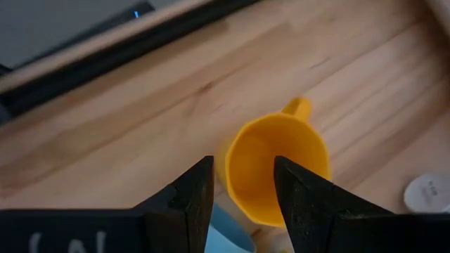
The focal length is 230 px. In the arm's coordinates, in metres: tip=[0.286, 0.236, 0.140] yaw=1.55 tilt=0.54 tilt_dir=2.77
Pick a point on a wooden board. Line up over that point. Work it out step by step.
Wooden board: pixel (352, 53)
Going straight down, the gripper lands at: (208, 165)
Error right in the picture ~ 0.199 m
Error up in the picture ~ 0.153 m
Picture right, in the arm's axes = (cos(yaw), sin(yaw)) = (cos(1.55), sin(1.55)) = (0.021, 1.000)
Picture up, in the arm's axes = (-sin(yaw), cos(yaw)) = (-1.000, 0.021)
Move = error right * picture right + error up * picture up = 0.199 * (0.021, 1.000) + 0.153 * (-1.000, 0.021) = (-0.149, 0.202) m
Goal = tip + move = (0.286, 0.236) + (-0.149, 0.202) = (0.137, 0.438) m
Distance to move = sqrt((-0.149)**2 + 0.202**2) = 0.251 m
Lined up already (within 0.02 m)? 0.251 >= 0.02, so no
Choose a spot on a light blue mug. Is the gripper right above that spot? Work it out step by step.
Light blue mug: pixel (228, 239)
Going straight down, the gripper lands at: (208, 165)
Error right in the picture ~ 0.008 m
Error up in the picture ~ -0.060 m
Picture right, in the arm's axes = (cos(yaw), sin(yaw)) = (cos(1.55), sin(1.55)) = (0.021, 1.000)
Picture up, in the arm's axes = (-sin(yaw), cos(yaw)) = (-1.000, 0.021)
Move = error right * picture right + error up * picture up = 0.008 * (0.021, 1.000) + (-0.060) * (-1.000, 0.021) = (0.060, 0.007) m
Goal = tip + move = (0.286, 0.236) + (0.060, 0.007) = (0.346, 0.243) m
Distance to move = sqrt(0.060**2 + 0.007**2) = 0.060 m
Lined up (within 0.02 m)? 0.060 >= 0.02, so no
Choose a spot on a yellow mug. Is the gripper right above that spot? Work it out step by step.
Yellow mug: pixel (280, 134)
Going straight down, the gripper lands at: (208, 165)
Error right in the picture ~ 0.063 m
Error up in the picture ~ 0.030 m
Picture right, in the arm's axes = (cos(yaw), sin(yaw)) = (cos(1.55), sin(1.55)) = (0.021, 1.000)
Picture up, in the arm's axes = (-sin(yaw), cos(yaw)) = (-1.000, 0.021)
Move = error right * picture right + error up * picture up = 0.063 * (0.021, 1.000) + 0.030 * (-1.000, 0.021) = (-0.029, 0.064) m
Goal = tip + move = (0.286, 0.236) + (-0.029, 0.064) = (0.257, 0.300) m
Distance to move = sqrt((-0.029)**2 + 0.064**2) = 0.070 m
Lined up (within 0.02 m)? 0.070 >= 0.02, so no
